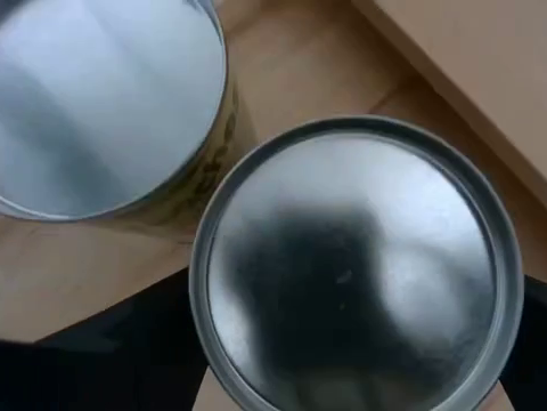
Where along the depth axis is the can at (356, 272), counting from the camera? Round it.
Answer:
7 cm
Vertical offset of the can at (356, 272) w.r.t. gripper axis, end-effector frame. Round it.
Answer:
up: 2 cm
